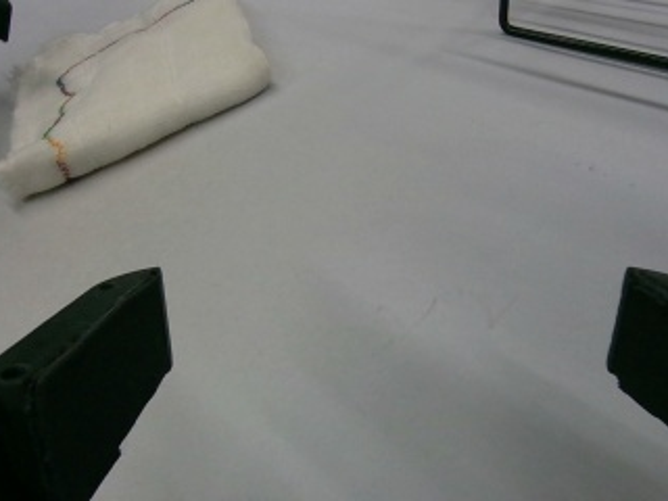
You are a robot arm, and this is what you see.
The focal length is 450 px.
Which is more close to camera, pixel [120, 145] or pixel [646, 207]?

pixel [646, 207]

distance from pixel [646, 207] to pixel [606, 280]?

about 35 mm

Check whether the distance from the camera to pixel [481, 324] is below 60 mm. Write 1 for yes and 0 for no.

0

